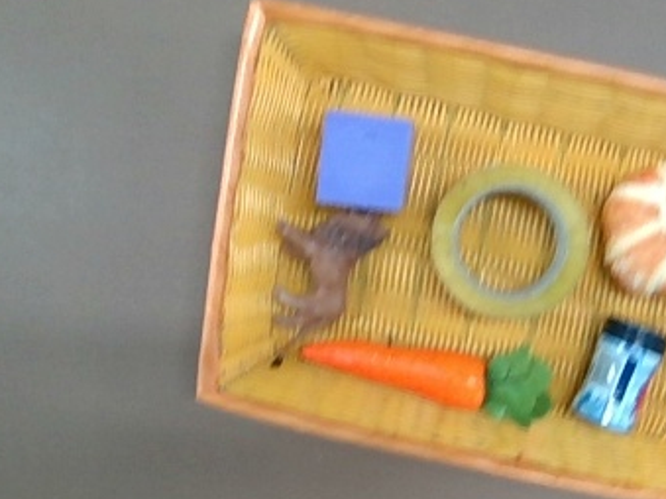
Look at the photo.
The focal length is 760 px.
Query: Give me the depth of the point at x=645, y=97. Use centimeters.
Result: 49.8 cm
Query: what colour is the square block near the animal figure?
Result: blue-purple
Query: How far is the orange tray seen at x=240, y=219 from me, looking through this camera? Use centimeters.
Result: 55.1 cm
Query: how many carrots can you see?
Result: just one
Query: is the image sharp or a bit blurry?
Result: It's a bit blurry, with soft edges and little fine detail.
